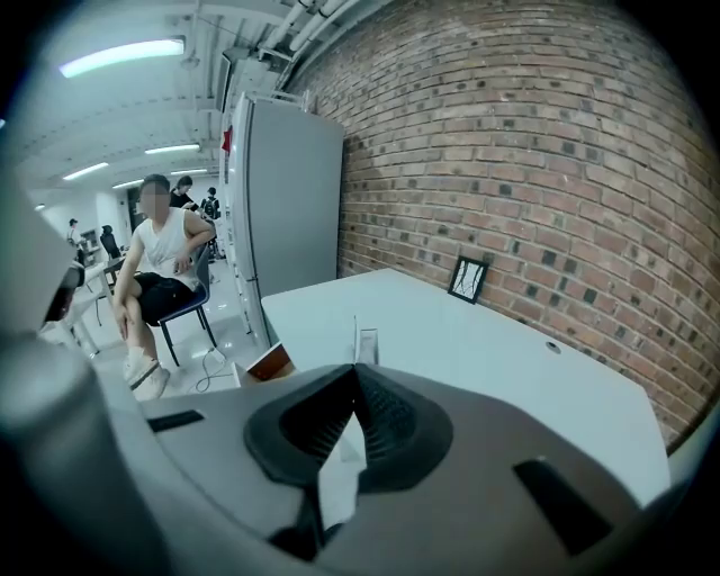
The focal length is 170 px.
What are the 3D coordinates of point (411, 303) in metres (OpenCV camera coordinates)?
(0.176, 0.067, 0.549)

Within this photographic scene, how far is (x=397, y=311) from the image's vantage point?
0.500 m

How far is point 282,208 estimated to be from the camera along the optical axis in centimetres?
74.5

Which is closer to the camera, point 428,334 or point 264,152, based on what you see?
point 428,334

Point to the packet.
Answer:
(362, 340)

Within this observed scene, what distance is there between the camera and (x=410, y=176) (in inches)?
25.95

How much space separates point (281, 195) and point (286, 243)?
0.780ft

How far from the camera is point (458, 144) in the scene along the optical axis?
47.4 cm

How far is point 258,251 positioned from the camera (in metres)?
0.737

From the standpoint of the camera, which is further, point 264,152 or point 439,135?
point 264,152

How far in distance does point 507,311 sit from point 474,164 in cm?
53.1

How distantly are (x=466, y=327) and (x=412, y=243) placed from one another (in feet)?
1.433

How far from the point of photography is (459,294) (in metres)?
0.593

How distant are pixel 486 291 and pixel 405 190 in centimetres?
53.7

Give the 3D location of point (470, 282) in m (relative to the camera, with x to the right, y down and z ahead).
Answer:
(0.411, 0.000, 0.558)

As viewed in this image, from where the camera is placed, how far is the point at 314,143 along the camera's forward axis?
0.709m

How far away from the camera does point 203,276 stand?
3.080 ft

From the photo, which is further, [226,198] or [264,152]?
[226,198]
